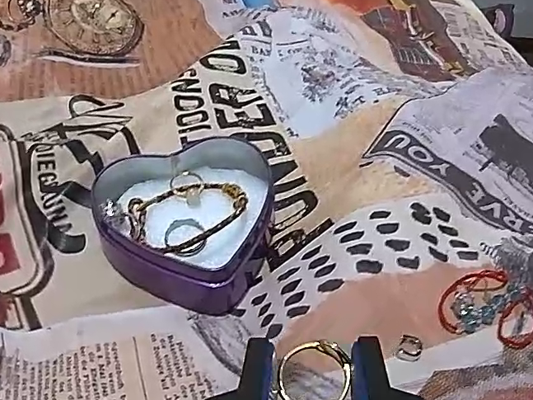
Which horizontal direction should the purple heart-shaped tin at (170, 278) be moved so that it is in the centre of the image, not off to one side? right
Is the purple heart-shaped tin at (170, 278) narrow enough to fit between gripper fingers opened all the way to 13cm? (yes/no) yes
